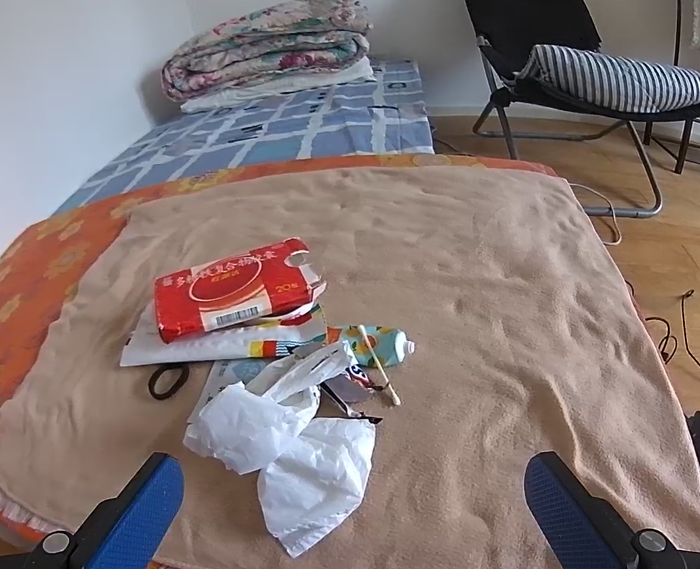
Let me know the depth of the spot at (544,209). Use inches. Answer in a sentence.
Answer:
The distance from the camera to the spot at (544,209) is 18.4 in.
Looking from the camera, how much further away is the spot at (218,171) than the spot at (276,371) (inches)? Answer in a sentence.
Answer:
The spot at (218,171) sits deeper in the scene than the spot at (276,371), by 17.2 in.
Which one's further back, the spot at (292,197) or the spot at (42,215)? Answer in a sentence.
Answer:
Between the spot at (292,197) and the spot at (42,215), the object deeper in the scene is the spot at (42,215).
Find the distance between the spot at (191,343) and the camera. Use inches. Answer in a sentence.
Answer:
The spot at (191,343) is at a depth of 13.2 in.
